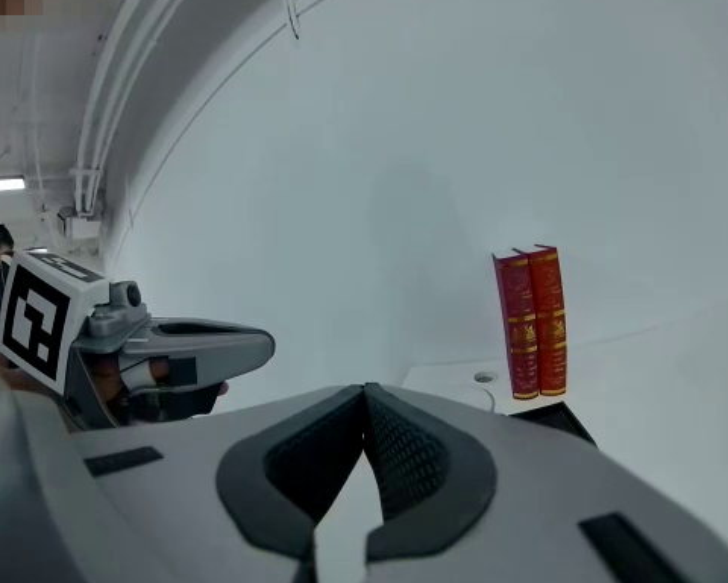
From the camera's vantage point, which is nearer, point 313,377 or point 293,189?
point 293,189

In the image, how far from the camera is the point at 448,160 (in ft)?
1.597

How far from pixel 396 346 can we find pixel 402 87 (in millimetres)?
732

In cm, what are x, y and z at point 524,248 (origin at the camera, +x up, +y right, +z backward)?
(8.8, 34.8, -43.3)

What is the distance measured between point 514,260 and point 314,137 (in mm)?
664

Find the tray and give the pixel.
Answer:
[563, 419]

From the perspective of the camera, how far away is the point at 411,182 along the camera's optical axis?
21.18 inches

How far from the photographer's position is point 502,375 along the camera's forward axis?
0.465 m

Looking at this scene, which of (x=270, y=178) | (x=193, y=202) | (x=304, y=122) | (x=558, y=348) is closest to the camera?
(x=558, y=348)

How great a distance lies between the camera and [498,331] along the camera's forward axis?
52.4 cm

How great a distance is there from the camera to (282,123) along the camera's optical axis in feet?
2.180

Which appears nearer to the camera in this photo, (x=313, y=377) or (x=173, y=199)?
(x=313, y=377)

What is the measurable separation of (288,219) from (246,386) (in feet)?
2.805

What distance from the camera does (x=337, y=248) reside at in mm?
669

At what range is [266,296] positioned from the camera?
84.2cm

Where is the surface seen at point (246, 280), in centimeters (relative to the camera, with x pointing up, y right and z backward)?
(4.1, -48.2, -88.0)

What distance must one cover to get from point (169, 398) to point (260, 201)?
0.785 meters

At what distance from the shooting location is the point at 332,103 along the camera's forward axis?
575 mm
